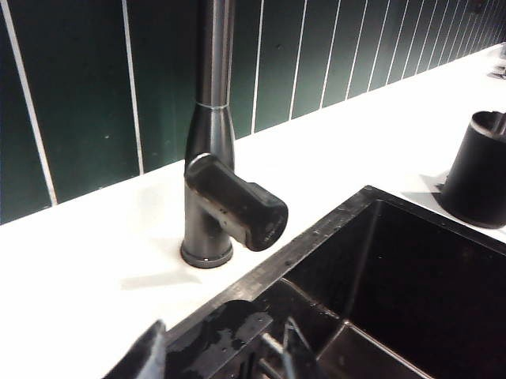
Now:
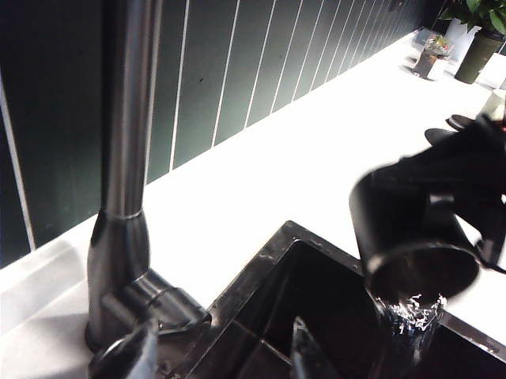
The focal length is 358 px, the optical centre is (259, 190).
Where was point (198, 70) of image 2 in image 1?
[275, 37]
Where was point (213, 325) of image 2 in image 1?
[290, 253]
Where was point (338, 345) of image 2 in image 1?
[431, 320]
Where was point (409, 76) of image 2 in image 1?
[499, 81]
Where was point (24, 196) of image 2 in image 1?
[138, 118]
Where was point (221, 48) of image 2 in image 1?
[295, 19]
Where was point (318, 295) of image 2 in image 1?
[403, 261]
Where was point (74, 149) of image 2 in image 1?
[175, 86]
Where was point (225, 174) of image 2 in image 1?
[303, 153]
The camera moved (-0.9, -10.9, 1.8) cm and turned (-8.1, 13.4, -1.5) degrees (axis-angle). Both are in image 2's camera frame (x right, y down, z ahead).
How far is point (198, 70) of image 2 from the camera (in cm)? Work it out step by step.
Match in image 1: (275, 37)
Lens distortion: small
Corrected for the turn = (275, 37) rotated by (8.1, -13.4, 1.5) degrees = (193, -31)
Disparity in y = -31 - 70 = -101 px
Pixels from centre = -31 - 190 = -221 px
Depth = (focal length × move down - pixels from centre × move ahead) / disparity = (358 × (-10.9) - (-221) × 1.8) / (-101) = (-3902.2 - (-397.8)) / (-101) = -3504.4 / (-101) = 34.7 cm
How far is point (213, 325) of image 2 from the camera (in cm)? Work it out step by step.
Match in image 1: (290, 253)
Lens distortion: small
Corrected for the turn = (290, 253) rotated by (8.1, -13.4, 1.5) degrees = (205, 201)
Disparity in y = 201 - 325 = -124 px
Pixels from centre = 201 - 190 = 11 px
Depth = (focal length × move down - pixels from centre × move ahead) / disparity = (358 × (-10.9) - 11 × 1.8) / (-124) = (-3902.2 - 19.8) / (-124) = -3922 / (-124) = 31.6 cm
